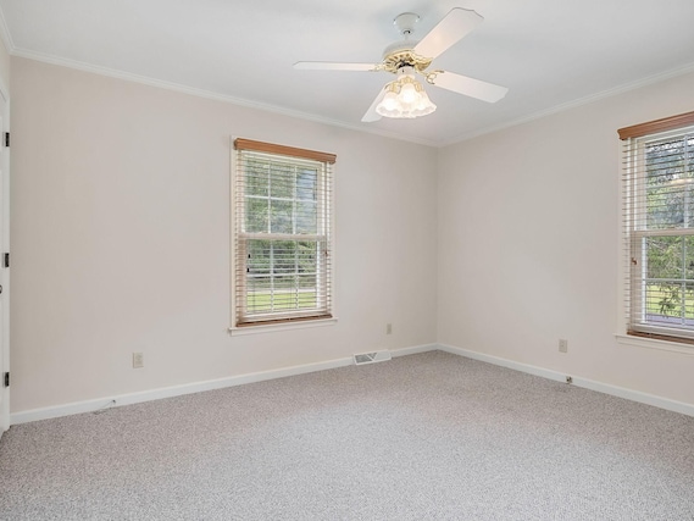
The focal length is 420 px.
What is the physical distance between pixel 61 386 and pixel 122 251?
0.98 m

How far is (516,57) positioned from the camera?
9.11ft

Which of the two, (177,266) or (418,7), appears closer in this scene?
(418,7)

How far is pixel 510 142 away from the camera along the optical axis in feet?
13.4

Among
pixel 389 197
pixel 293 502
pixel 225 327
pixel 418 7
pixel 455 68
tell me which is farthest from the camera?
pixel 389 197

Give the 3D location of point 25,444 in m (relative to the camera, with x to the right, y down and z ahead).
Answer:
(-1.83, 1.05, 2.35)

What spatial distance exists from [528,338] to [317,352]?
198 centimetres

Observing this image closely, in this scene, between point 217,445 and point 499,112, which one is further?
point 499,112

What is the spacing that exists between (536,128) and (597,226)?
1065mm

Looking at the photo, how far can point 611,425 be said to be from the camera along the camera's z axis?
2.73 m

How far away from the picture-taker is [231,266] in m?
3.47

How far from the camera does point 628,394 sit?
323 centimetres

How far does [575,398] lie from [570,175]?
6.00 feet

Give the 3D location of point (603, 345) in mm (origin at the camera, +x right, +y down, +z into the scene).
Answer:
(2056, 686, 3404)

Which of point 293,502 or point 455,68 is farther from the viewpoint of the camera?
point 455,68

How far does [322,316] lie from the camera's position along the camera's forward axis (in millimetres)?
4031

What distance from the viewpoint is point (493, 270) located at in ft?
14.0

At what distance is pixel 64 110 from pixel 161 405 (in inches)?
84.6

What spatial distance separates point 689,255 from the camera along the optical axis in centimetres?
298

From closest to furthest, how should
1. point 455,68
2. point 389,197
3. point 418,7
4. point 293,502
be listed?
point 293,502
point 418,7
point 455,68
point 389,197

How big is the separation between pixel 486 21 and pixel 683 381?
2.75 m

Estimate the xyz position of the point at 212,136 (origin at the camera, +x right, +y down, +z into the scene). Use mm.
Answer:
(-1092, -1011, 3378)

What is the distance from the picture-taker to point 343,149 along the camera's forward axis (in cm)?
412
